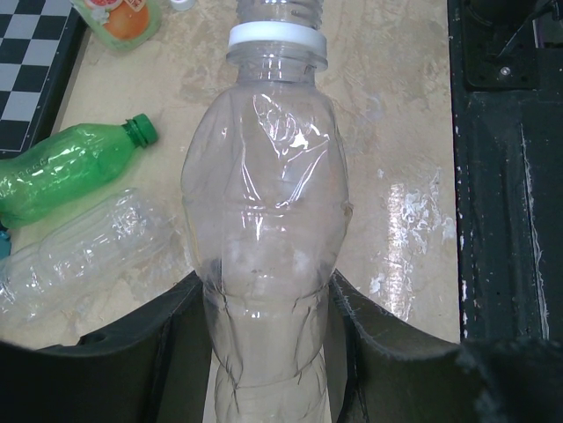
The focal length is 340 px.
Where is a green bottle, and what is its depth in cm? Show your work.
Location: (76, 160)
Endpoints: (58, 134), (86, 193)
Apparent size = sqrt((86 - 58)**2 + (193 - 134)**2) = 65 px
Actual size ~ 5.9 cm
Depth = focal length * actual size / apparent size = 340 * 5.9 / 65 = 30.9 cm
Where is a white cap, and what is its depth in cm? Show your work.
Location: (251, 31)
Endpoints: (229, 33), (326, 41)
Apparent size = sqrt((326 - 229)**2 + (41 - 33)**2) = 97 px
Actual size ~ 2.9 cm
Depth = focal length * actual size / apparent size = 340 * 2.9 / 97 = 10.2 cm
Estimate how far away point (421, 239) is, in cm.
31.6
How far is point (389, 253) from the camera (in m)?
0.315
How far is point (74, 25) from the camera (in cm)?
39.9
